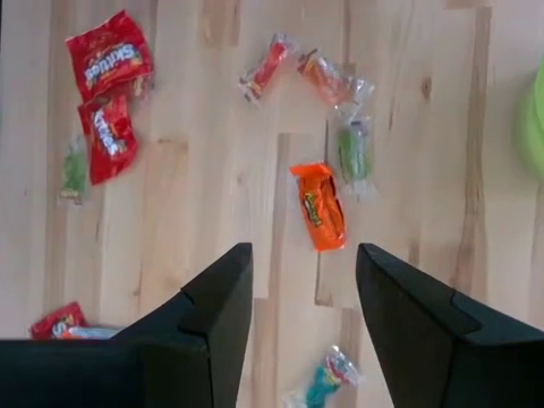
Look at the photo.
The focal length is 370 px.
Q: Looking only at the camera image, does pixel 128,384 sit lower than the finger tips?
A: yes
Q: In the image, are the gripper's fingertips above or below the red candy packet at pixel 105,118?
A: below
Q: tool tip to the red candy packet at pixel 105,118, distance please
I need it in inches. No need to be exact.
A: 13 in
